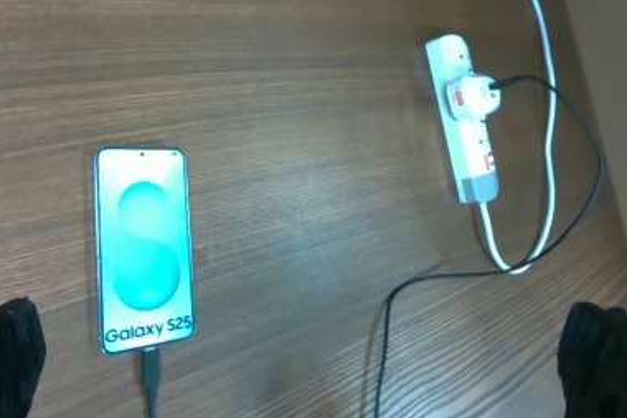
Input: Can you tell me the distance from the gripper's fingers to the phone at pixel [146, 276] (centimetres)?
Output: Around 32.5 cm, I'd say.
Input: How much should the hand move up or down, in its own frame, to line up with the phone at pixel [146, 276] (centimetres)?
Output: It's 19.0 cm down in the gripper's frame.
